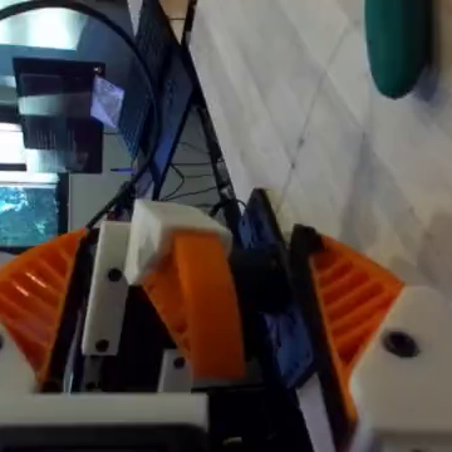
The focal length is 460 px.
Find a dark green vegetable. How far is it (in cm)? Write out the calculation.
Location: (398, 45)
Endpoints: (367, 50), (435, 50)
Apparent span = 435 - 367 = 68 px
True span ≈ 3.8 cm
Distance = focal length * true span / apparent span = 460 * 3.8 / 68 = 25.7 cm
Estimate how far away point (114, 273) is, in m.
0.235
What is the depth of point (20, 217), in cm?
309.9
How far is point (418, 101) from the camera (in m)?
0.274
